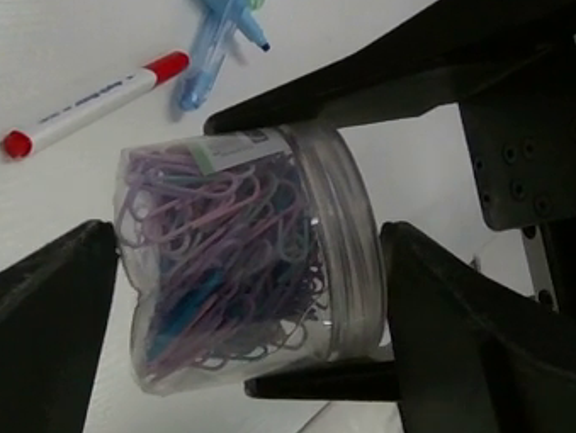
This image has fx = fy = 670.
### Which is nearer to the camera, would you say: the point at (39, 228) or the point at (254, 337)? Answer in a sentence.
The point at (254, 337) is in front.

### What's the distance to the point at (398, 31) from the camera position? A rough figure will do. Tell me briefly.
About 14 centimeters from the camera.

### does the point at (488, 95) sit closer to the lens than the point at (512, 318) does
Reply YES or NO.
NO

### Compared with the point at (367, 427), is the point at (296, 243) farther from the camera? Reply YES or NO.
NO

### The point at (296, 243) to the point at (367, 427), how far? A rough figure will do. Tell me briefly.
Approximately 38 centimeters.

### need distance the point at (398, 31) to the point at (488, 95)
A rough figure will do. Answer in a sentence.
I get 5 centimeters.

